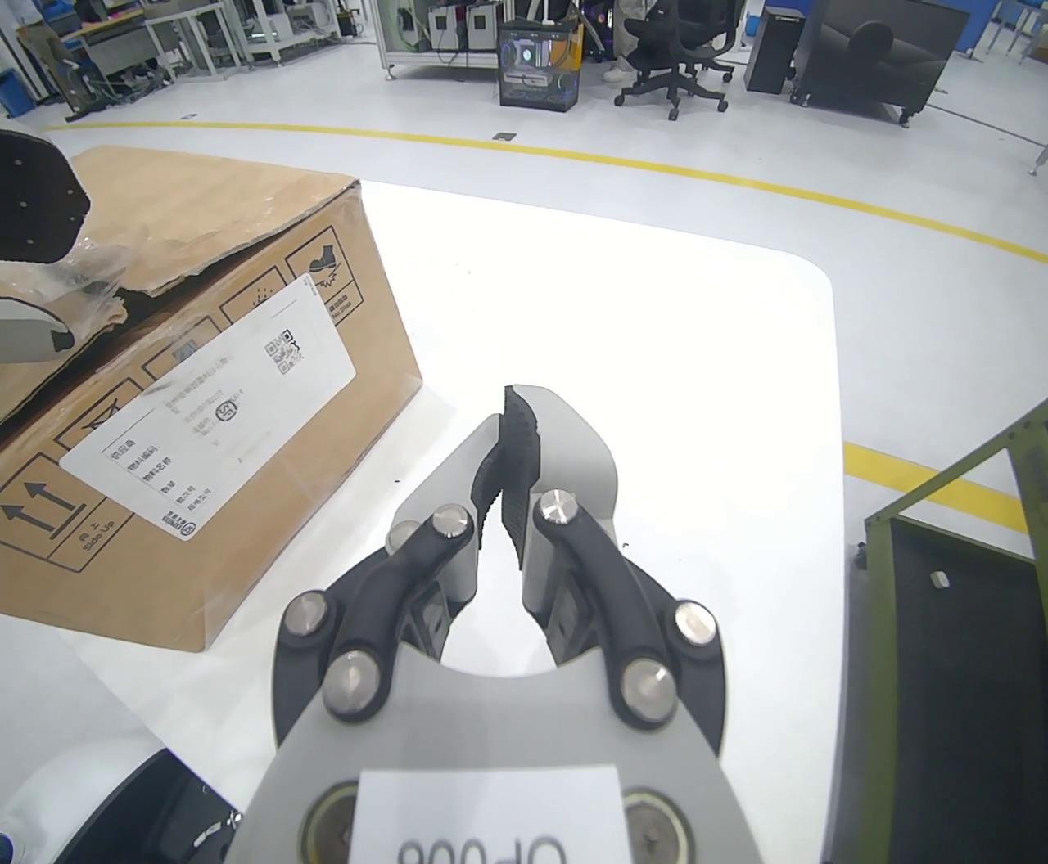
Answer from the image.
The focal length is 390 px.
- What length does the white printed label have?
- 12.8 cm
